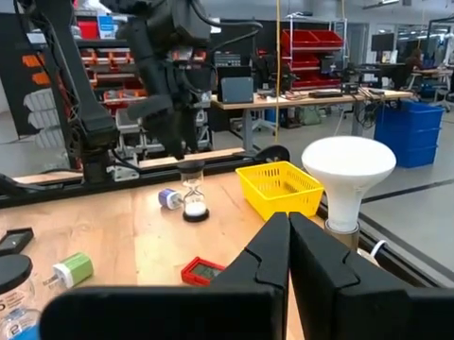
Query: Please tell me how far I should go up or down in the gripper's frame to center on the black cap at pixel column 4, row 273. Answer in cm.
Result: 11.5 centimeters down.
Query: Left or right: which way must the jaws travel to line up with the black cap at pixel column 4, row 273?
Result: Left.
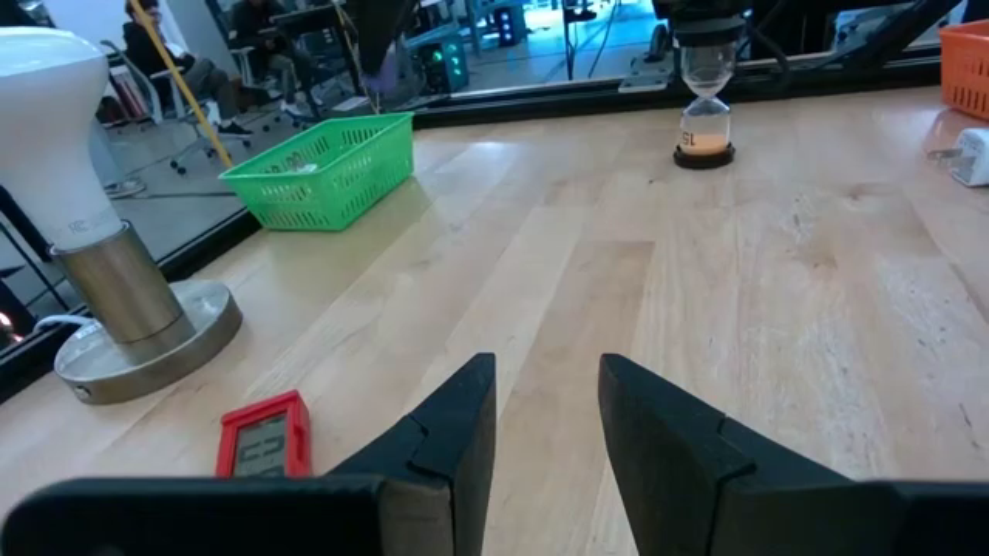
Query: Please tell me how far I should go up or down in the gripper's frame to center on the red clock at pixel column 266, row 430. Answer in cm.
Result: 7.7 centimeters down.
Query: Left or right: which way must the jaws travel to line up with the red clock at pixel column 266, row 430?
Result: Left.
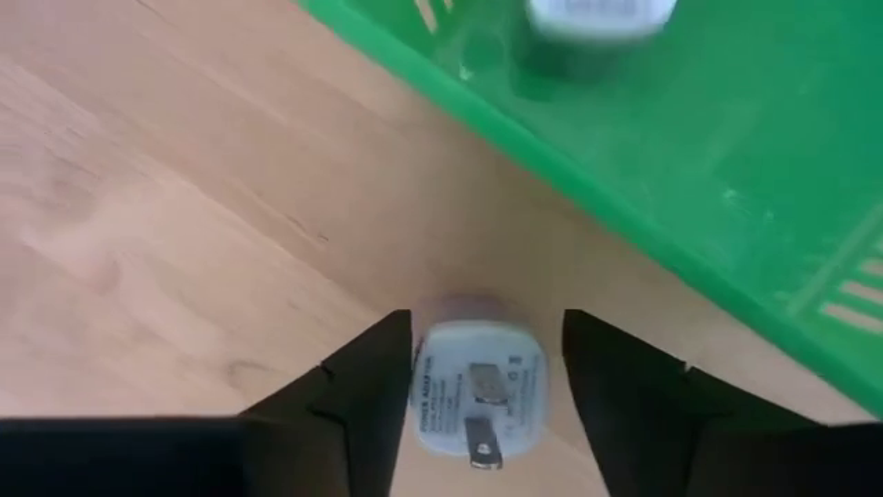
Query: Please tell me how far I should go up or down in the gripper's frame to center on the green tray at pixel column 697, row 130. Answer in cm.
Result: 4.4 centimeters up.
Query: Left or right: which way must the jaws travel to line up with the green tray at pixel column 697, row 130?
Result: Right.
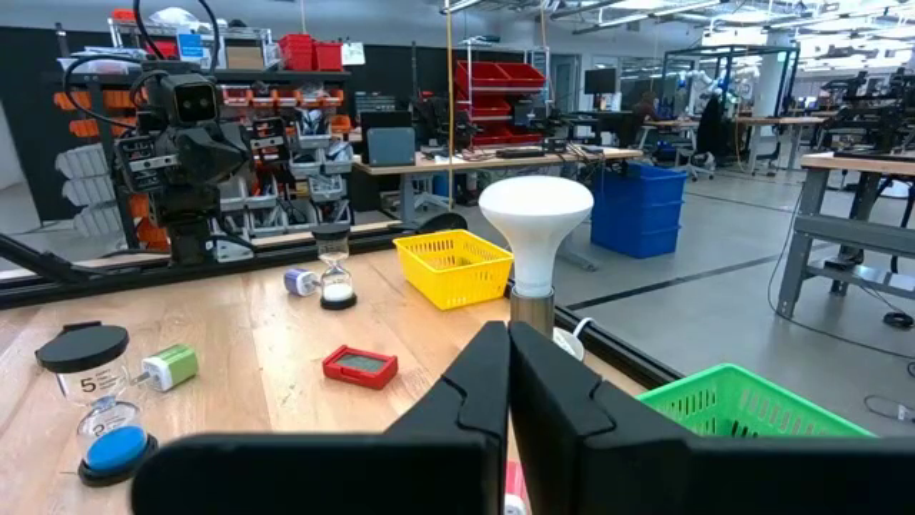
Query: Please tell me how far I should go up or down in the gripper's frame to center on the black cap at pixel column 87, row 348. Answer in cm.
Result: 9.9 centimeters down.
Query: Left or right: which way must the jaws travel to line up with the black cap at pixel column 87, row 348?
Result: Left.
